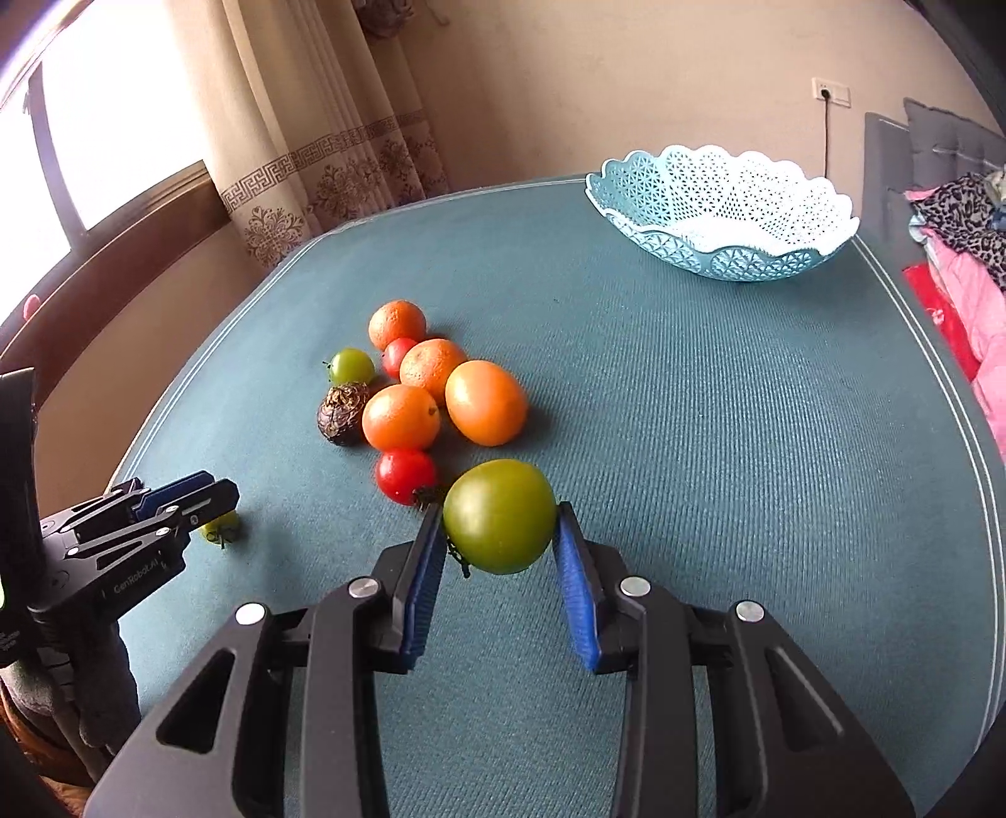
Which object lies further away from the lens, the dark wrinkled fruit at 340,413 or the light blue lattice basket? The light blue lattice basket.
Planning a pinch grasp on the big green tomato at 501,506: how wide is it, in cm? Around 3.1 centimeters.
